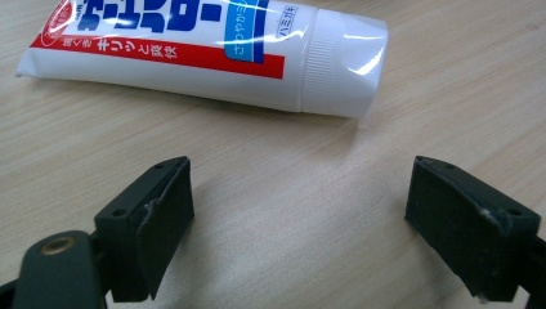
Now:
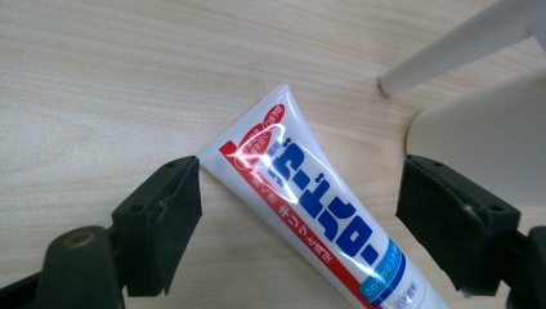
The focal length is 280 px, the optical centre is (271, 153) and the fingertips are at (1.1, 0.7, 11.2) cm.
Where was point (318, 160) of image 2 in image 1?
out of view
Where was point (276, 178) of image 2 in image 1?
[87, 29]
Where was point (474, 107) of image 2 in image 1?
out of view
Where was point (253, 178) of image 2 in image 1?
[63, 42]
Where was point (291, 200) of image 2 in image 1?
[106, 31]
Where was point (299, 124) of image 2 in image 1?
out of view
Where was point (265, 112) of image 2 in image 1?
out of view
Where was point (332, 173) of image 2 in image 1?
out of view
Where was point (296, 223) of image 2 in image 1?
[120, 44]
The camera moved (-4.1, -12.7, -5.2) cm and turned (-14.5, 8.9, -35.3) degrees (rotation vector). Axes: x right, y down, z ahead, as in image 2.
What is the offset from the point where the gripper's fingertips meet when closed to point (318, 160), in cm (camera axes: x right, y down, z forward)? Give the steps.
Match in image 1: out of view, so can't triangulate
Depth by eye ≈ 13.7 cm
Right of the camera = (x − centre x) × depth / focal length = (318 − 271) × 13.7 / 280 = 2.3 cm
Down from the camera = (y − centre y) × depth / focal length = (160 − 153) × 13.7 / 280 = 0.3 cm
Offset = (right, down, depth) − fingertips = (2.3, 0.3, 13.7) − (1.1, 0.7, 11.2) = (1.2, -0.4, 2.5) cm
Between the fingers? no
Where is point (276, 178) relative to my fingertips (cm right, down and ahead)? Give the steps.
Match in image 1: (87, 29)
Lens distortion: small
With the camera's turn undone = (87, 29) rotated by (14.5, -8.9, 35.3) degrees = (142, -226)
Disparity in y = -226 − 178 = -404 px
Pixels from centre = -226 − 153 = -379 px
Depth = (focal length × move down − pixels from centre × move ahead) / disparity = (280 × (-12.7) − (-379) × (-5.2)) / (-404) = (-3556 − 1970.8) / (-404) = -5526.8 / (-404) = 13.7 cm
Right of the camera = (x − centre x) × depth / focal length = (276 − 271) × 13.7 / 280 = 0.2 cm
Down from the camera = (y − centre y) × depth / focal length = (178 − 153) × 13.7 / 280 = 1.2 cm
Offset = (right, down, depth) − fingertips = (0.2, 1.2, 13.7) − (1.1, 0.7, 11.2) = (-0.9, 0.5, 2.5) cm
Between the fingers? no
